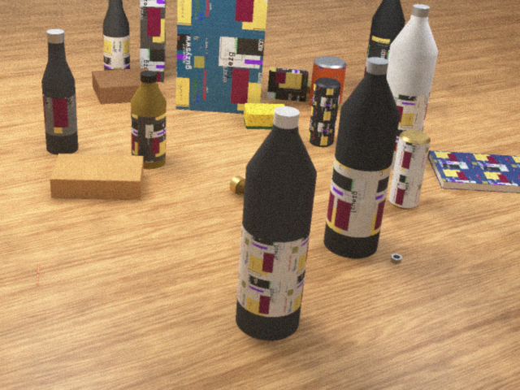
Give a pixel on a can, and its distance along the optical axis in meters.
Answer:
[324,112], 1.509 meters

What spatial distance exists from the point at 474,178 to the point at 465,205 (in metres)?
0.091

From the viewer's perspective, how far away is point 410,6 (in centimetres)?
259.5

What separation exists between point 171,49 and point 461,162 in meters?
0.888

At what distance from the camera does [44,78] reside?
1377mm

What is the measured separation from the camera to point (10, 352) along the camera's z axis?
3.126ft

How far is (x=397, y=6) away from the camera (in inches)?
67.37

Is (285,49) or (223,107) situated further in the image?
(285,49)

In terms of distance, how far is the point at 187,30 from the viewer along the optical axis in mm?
1583

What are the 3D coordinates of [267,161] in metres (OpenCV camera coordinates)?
(0.009, -0.040, 0.899)

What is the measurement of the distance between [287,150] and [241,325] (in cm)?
26.5

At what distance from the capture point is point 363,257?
1198 millimetres

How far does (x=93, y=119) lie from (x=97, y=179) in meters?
0.341

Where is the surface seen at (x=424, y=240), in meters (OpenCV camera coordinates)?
(0.273, 0.076, 1.258)

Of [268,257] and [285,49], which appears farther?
[285,49]

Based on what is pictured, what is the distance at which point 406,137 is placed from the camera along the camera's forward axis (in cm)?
129.1

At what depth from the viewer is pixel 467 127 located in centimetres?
169.8

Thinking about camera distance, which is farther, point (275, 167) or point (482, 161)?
point (482, 161)

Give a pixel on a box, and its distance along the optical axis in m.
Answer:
(97, 177), 1.291 m
